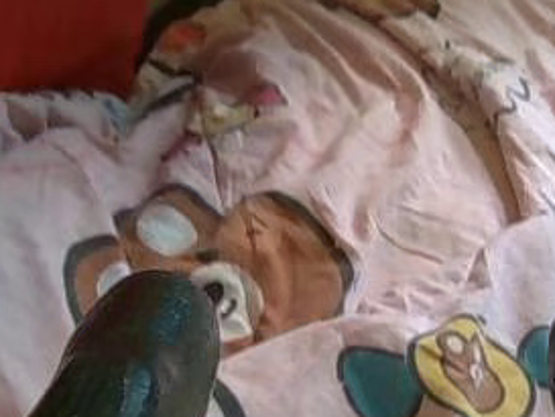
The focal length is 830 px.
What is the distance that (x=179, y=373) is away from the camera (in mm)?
84

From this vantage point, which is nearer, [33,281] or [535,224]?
[33,281]

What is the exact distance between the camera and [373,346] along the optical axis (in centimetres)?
43.2

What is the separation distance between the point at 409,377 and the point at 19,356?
197 mm

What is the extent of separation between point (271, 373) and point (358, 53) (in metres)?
0.416

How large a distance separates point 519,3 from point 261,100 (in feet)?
1.195

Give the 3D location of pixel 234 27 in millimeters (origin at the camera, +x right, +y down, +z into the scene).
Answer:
(-44, -187, 875)

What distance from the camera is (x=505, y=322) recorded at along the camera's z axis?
18.30 inches

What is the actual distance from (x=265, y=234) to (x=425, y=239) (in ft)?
0.359

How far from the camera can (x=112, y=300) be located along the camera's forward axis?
0.099 m

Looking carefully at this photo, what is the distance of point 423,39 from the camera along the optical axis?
0.775 metres

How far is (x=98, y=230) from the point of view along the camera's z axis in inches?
20.70

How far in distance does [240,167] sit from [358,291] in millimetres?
148

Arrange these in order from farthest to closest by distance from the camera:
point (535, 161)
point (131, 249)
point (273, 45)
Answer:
point (273, 45) → point (535, 161) → point (131, 249)

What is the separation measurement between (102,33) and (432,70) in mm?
290

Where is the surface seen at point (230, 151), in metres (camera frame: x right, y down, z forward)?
(-0.035, -0.042, 0.624)

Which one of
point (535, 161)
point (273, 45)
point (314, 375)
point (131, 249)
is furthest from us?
point (273, 45)

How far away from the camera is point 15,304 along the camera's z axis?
1.429ft

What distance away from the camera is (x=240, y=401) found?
0.399 metres

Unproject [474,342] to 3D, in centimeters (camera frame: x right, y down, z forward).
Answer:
(10.9, 7.4, 44.3)

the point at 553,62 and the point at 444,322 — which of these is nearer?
the point at 444,322

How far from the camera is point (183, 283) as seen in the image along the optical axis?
0.103 m

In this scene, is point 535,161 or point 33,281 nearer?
point 33,281
